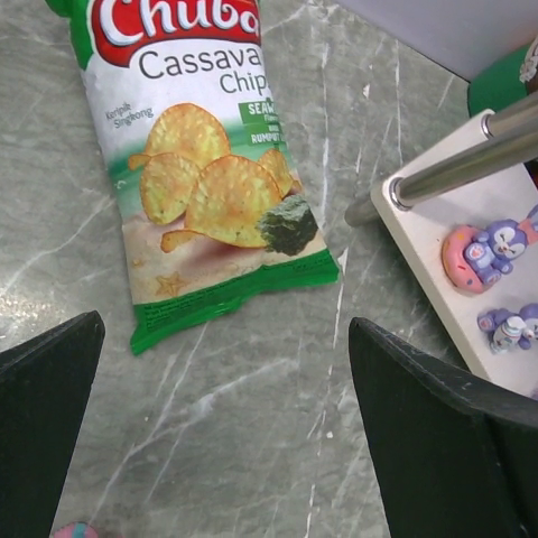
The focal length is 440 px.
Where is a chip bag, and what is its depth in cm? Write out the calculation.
Location: (221, 230)
Edges: (108, 173), (280, 131)
Span in pixels = √((280 - 108)² + (173 - 131)²) = 177 px
Physical span ≈ 12.5 cm
Depth = focal length × physical span / span in pixels = 440 × 12.5 / 177 = 31.1 cm
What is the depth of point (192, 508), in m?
0.331
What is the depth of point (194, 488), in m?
0.334
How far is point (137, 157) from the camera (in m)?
0.289
